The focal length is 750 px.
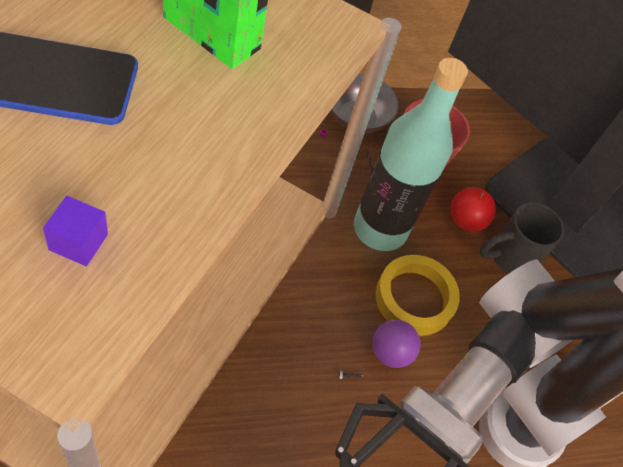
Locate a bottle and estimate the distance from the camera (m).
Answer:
(410,163), 0.837 m

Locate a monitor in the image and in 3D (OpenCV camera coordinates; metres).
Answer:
(607,116), at (0.371, -0.147, 0.945)

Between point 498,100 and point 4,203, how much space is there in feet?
2.711

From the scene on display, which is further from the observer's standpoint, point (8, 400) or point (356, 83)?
point (356, 83)

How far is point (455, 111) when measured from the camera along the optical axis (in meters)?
1.024

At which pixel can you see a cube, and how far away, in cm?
(76,231), 52.4 cm

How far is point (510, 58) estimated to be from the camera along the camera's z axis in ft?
3.325

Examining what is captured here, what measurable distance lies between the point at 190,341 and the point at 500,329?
355mm

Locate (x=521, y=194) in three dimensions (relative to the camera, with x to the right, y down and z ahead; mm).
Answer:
(298, -56, 1070)

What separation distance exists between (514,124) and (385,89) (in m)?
0.214

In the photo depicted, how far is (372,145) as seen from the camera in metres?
1.085

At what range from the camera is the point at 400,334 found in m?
0.868

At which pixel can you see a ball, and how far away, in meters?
(396, 343), 0.865 meters

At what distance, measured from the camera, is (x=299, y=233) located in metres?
0.969

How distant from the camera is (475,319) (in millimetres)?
961

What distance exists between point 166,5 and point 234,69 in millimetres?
84

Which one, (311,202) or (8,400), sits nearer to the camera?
(8,400)

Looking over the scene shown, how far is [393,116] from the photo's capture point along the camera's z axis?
107.1cm

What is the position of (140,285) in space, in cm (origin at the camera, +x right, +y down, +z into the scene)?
(-12.4, 3.8, 54.4)

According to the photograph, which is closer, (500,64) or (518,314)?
(518,314)

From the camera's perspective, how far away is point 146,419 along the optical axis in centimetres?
81.1
